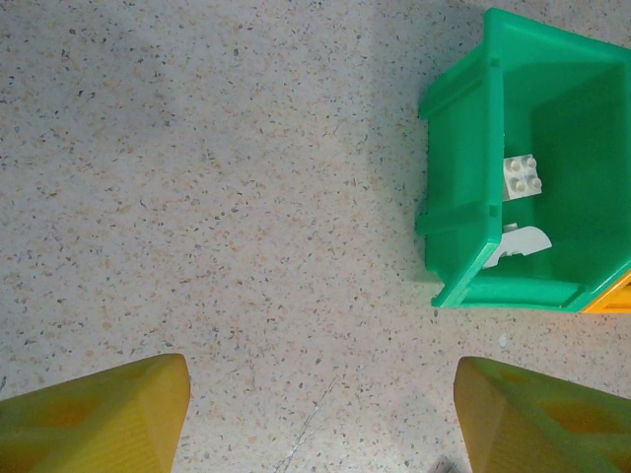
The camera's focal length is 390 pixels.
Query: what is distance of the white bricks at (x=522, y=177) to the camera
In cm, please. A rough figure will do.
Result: 29
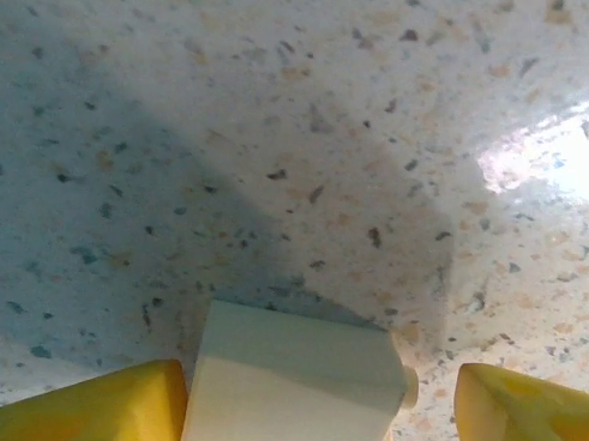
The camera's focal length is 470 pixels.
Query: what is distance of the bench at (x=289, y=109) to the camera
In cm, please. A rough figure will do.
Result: 8
